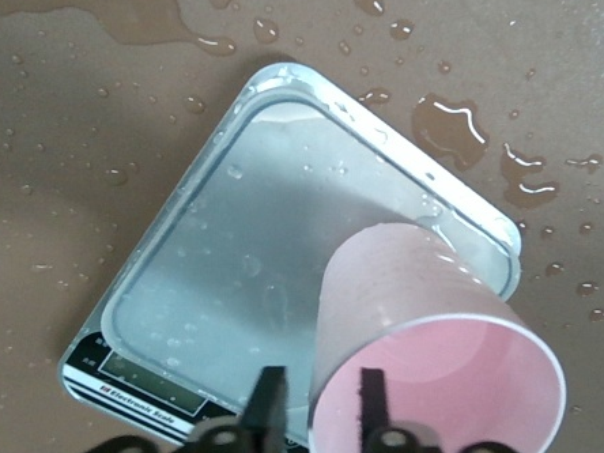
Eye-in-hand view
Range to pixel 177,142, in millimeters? 243 mm
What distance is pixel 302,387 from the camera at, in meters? 0.252 m
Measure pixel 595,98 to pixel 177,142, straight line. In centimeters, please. 19.2 cm
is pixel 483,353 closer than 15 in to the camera yes
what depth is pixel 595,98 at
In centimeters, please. 23.0 cm
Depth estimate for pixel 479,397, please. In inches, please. 7.5 in
